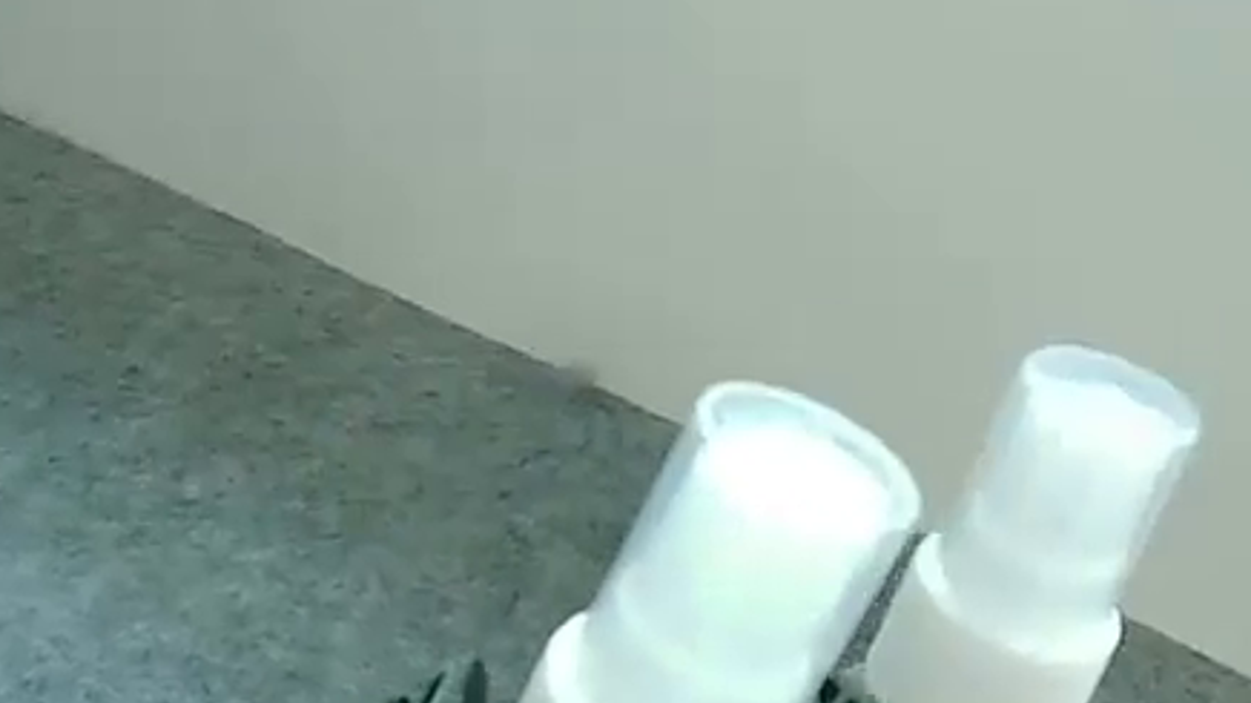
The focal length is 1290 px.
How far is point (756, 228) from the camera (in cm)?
34.0
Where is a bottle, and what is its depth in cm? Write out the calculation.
Position in the image: (999, 629)
Edges: (908, 570), (1121, 629)
Apparent size = √((1121 - 908)² + (629 - 570)²) = 221 px
Physical size ≈ 2.2 cm
Distance = focal length · physical size / apparent size = 1290 · 2.2 / 221 = 12.8 cm
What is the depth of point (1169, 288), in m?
0.296
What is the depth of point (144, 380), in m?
0.340
